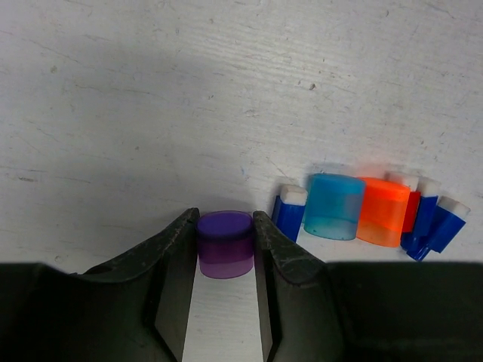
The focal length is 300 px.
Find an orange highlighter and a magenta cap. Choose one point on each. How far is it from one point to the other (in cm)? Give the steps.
Orange highlighter: pixel (385, 204), depth ≈ 14.5 cm
Magenta cap: pixel (225, 231), depth ≈ 13.4 cm
Gap across the image ≈ 7.9 cm
Depth gap = 14.5 - 13.4 = 1.1 cm
Total distance = sqrt(gap across the image^2 + depth gap^2) = sqrt(7.9^2 + 1.1^2) = 8.0 cm
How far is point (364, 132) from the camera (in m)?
0.151
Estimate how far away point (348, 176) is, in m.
0.151
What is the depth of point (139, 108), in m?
0.134
